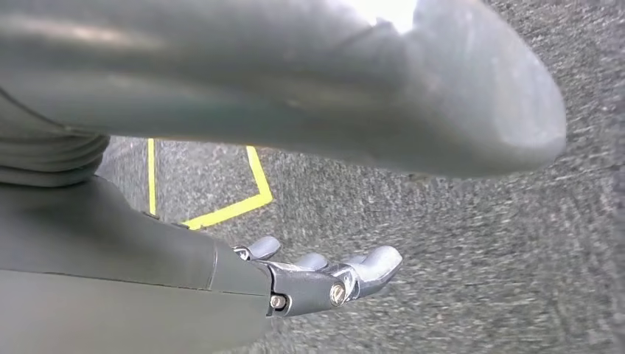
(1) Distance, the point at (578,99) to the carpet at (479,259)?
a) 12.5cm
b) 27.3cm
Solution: b
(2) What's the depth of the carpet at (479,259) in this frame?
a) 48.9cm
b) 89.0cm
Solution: a
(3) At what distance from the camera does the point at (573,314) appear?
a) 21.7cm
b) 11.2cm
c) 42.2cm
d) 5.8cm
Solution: c
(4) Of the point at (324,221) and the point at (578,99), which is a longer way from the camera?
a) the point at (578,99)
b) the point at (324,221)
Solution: b
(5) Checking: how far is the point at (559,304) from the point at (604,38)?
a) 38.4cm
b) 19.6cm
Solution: a
